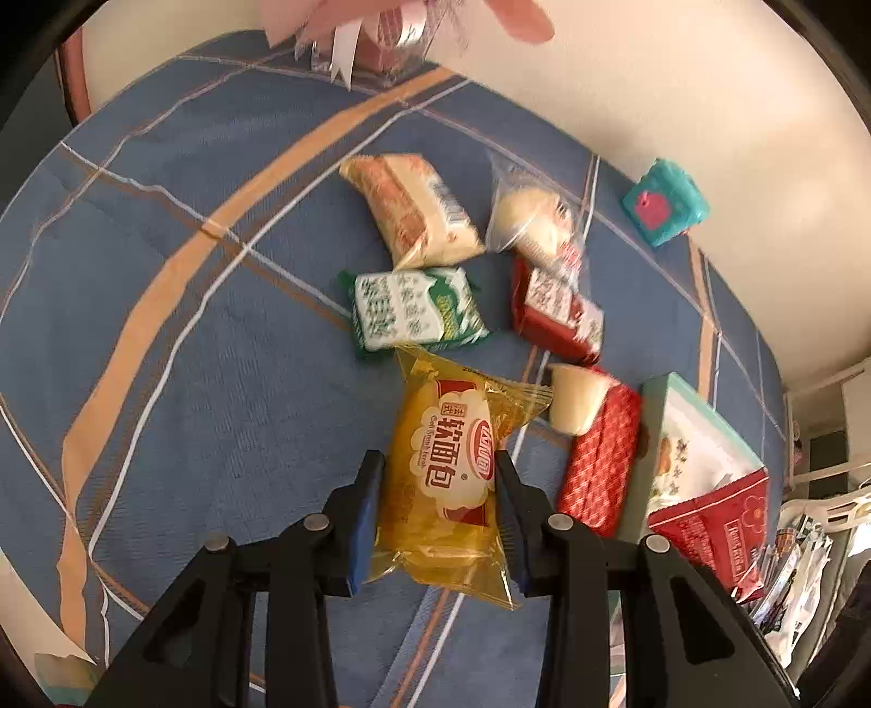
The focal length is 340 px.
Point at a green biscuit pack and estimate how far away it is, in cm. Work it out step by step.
Position in the image: (413, 311)
Edges: (353, 313), (475, 306)
Size in pixels = √((475 - 353)² + (313 - 306)²) = 122 px
Physical size ≈ 6.4 cm
Depth = focal length × physical size / size in pixels = 340 × 6.4 / 122 = 17.8 cm
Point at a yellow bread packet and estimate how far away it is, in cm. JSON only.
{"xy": [451, 423], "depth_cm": 10.1}
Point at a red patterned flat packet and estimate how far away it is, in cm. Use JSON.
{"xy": [599, 468], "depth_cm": 19.0}
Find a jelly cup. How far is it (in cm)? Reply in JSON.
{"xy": [572, 396], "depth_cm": 17.9}
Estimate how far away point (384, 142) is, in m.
0.224
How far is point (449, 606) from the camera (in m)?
0.149
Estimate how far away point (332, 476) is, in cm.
15.3
